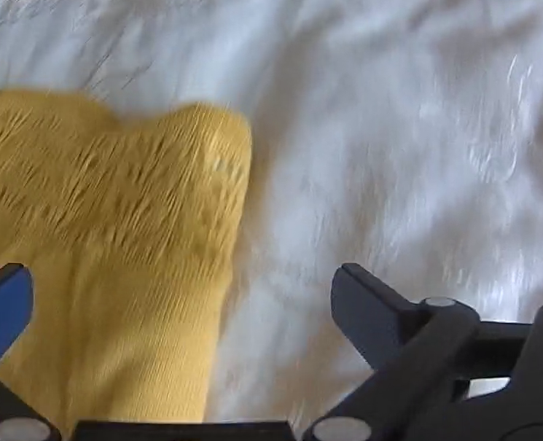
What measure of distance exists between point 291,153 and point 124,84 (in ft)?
0.285

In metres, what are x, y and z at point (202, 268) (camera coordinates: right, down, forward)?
(-0.022, 0.016, 0.176)

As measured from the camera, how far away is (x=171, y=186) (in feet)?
0.610

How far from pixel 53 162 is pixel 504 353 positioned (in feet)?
0.587

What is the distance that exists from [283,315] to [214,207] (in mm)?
44

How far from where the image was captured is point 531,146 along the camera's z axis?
7.94 inches

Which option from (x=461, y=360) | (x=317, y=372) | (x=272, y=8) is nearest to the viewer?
(x=461, y=360)

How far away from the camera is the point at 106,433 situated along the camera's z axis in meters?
0.059

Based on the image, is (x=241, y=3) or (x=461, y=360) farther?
(x=241, y=3)

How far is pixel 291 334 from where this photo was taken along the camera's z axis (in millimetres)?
181

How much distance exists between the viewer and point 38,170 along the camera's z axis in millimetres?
203

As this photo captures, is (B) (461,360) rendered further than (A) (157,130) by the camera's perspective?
No

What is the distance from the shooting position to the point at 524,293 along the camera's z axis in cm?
17.6

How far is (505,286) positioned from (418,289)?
1.27 inches

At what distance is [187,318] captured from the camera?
16.8cm

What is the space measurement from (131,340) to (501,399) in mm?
123

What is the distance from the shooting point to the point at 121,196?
18.8cm

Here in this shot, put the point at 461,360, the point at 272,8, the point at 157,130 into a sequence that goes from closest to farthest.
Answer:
the point at 461,360, the point at 157,130, the point at 272,8

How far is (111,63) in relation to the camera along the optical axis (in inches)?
9.59

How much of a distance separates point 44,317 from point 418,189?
14.1 cm

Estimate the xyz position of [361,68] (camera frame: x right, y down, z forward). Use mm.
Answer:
(39, -63, 222)

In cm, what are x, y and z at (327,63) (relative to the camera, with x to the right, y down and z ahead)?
(2.5, -6.6, 22.5)
